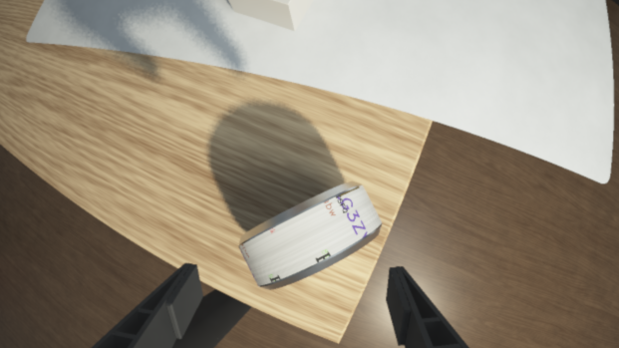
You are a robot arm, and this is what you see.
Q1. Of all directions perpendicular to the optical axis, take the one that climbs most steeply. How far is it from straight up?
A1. 82°

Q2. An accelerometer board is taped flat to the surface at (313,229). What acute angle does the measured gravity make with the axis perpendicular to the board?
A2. 8°

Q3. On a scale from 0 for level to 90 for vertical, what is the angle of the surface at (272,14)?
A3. 90°

